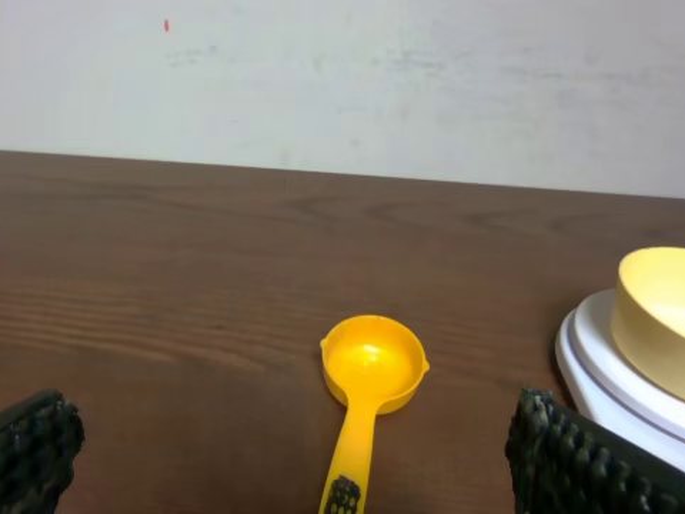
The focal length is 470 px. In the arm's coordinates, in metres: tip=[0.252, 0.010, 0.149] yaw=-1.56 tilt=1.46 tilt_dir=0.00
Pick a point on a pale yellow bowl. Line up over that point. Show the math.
Pale yellow bowl: at (684, 287)
Spot straight below the gripper: below the image
Error right in the image ~ 0.268 m
Error up in the image ~ 0.191 m
Image right, in the arm's axes = (cos(yaw), sin(yaw)) = (cos(-1.56), sin(-1.56)) = (0.011, -1.000)
Image up, in the arm's axes = (-sin(yaw), cos(yaw)) = (1.000, 0.011)
Move = error right * image right + error up * image up = 0.268 * (0.011, -1.000) + 0.191 * (1.000, 0.011) = (0.194, -0.266) m
New position = tip + move = (0.252, 0.010) + (0.194, -0.266) = (0.446, -0.256) m
Distance to move = sqrt(0.194**2 + (-0.266)**2) = 0.329 m
Already lined up (within 0.02 m)? 0.329 >= 0.02, so no
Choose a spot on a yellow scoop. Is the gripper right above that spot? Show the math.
Yellow scoop: at (376, 366)
Spot straight below the gripper: below the image
Error right in the image ~ 0.060 m
Error up in the image ~ 0.162 m
Image right, in the arm's axes = (cos(yaw), sin(yaw)) = (cos(-1.56), sin(-1.56)) = (0.011, -1.000)
Image up, in the arm's axes = (-sin(yaw), cos(yaw)) = (1.000, 0.011)
Move = error right * image right + error up * image up = 0.060 * (0.011, -1.000) + 0.162 * (1.000, 0.011) = (0.163, -0.058) m
New position = tip + move = (0.252, 0.010) + (0.163, -0.058) = (0.415, -0.048) m
Distance to move = sqrt(0.163**2 + (-0.058)**2) = 0.173 m
Lined up (within 0.02 m)? 0.173 >= 0.02, so no
